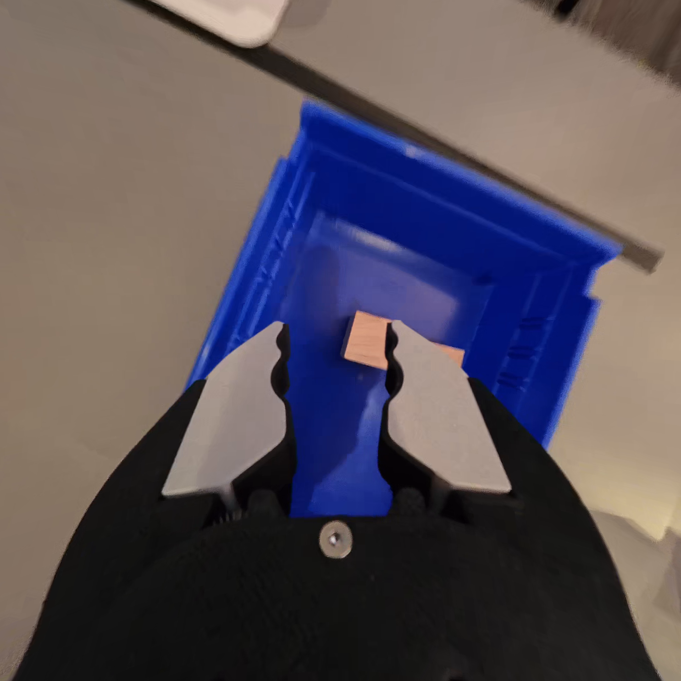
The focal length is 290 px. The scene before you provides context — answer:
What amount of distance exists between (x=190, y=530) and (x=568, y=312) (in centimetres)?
23.6

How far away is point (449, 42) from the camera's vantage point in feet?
0.892

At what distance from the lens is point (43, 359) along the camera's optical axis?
24.5 cm

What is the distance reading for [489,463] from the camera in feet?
0.220

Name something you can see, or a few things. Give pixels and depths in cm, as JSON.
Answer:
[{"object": "pale grey table", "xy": [110, 184], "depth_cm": 24.9}, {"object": "dark strip", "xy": [402, 125], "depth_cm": 27.0}]

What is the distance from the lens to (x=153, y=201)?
25.2 centimetres

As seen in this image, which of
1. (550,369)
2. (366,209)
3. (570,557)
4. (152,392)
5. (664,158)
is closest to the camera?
(570,557)

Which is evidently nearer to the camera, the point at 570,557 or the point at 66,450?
the point at 570,557

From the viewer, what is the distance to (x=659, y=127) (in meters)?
0.292

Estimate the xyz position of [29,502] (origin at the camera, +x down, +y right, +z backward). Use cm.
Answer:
(13.9, -26.6, -24.4)

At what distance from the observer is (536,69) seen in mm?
280

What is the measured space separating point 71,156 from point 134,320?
0.149 metres

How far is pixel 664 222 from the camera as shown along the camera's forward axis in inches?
11.60

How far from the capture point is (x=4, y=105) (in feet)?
0.788

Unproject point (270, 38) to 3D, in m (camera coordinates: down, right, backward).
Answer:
(-0.272, -0.063, -0.258)

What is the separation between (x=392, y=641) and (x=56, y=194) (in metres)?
0.364

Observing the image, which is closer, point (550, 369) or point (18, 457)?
point (550, 369)

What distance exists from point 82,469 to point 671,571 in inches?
25.01
